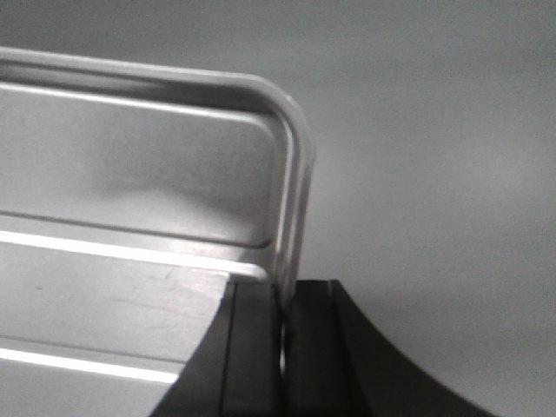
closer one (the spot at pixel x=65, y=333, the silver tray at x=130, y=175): silver tray at x=130, y=175
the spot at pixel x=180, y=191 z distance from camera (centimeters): 13
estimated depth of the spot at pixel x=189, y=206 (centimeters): 13
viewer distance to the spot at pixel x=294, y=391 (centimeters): 8
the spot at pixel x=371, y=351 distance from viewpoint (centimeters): 8
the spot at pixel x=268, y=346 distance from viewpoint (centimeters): 9
